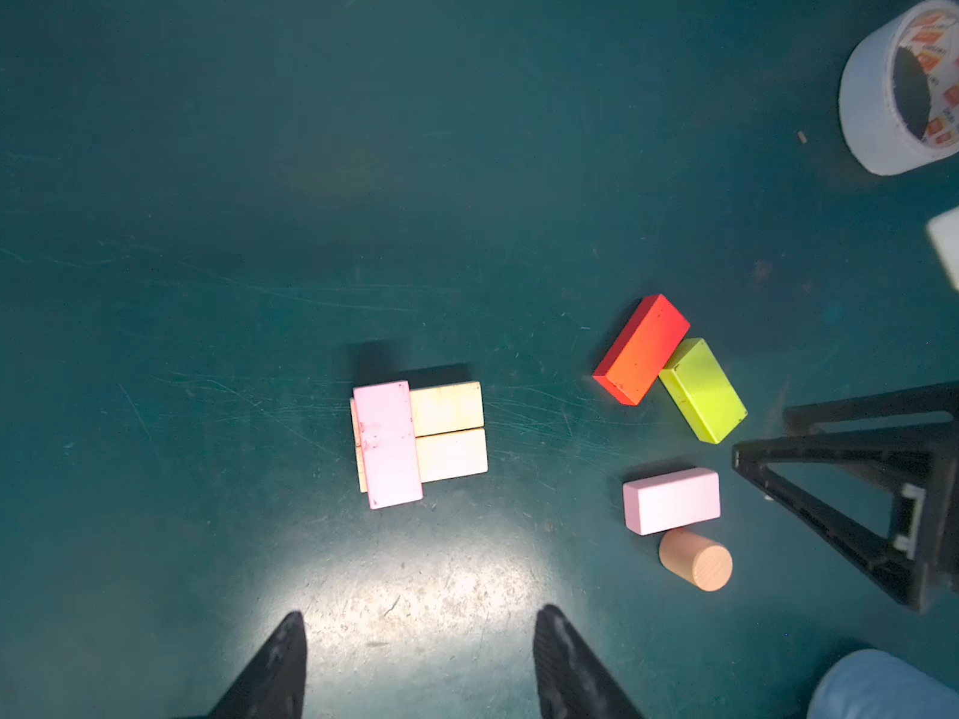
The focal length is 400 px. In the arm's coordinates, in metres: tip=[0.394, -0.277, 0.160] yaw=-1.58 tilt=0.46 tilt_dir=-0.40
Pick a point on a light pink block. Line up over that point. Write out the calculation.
Light pink block: at (387, 445)
Going straight down, the gripper lands at: (374, 482)
Error right in the picture ≈ 0.007 m
Error up in the picture ≈ 0.018 m
Picture right, in the arm's axes = (cos(yaw), sin(yaw)) = (cos(-1.58), sin(-1.58)) = (-0.009, -1.000)
Picture up, in the arm's axes = (-sin(yaw), cos(yaw)) = (1.000, -0.009)
Move = error right × picture right + error up × picture up = 0.007 × (-0.009, -1.000) + 0.018 × (1.000, -0.009) = (0.018, -0.007) m
Goal = tip + move = (0.394, -0.277) + (0.018, -0.007) = (0.412, -0.284) m
Distance to move = √(0.018² + (-0.007)²) = 0.019 m
Lined up before the move (within 0.02 m)? 0.019 < 0.02, so yes
